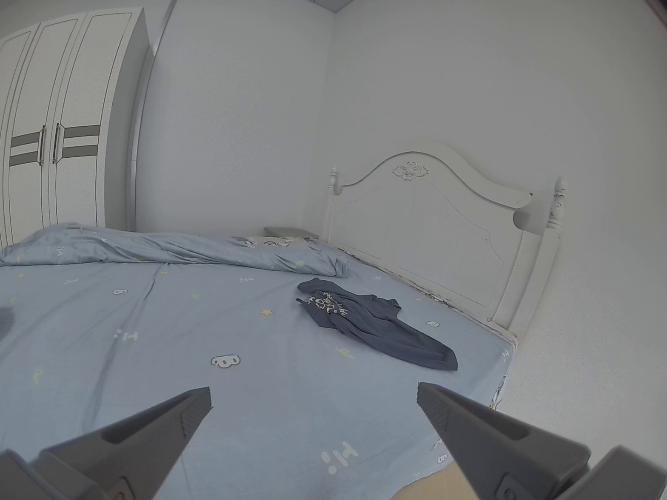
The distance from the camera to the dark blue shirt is 0.55 metres.
